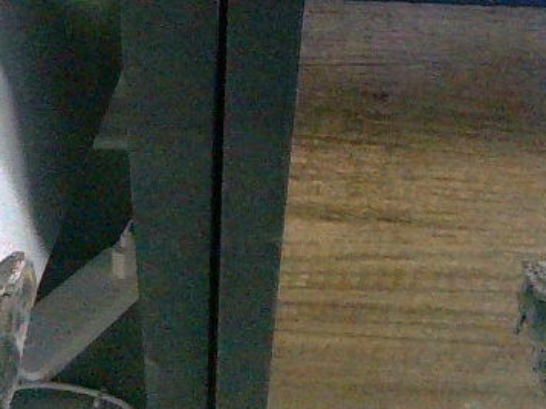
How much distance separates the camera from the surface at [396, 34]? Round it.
Around 22 centimeters

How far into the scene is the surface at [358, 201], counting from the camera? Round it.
Around 27 centimeters

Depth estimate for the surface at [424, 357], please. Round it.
Around 34 centimeters

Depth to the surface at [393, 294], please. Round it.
Around 31 centimeters

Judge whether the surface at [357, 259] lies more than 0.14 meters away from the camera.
Yes

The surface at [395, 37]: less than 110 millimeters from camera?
No

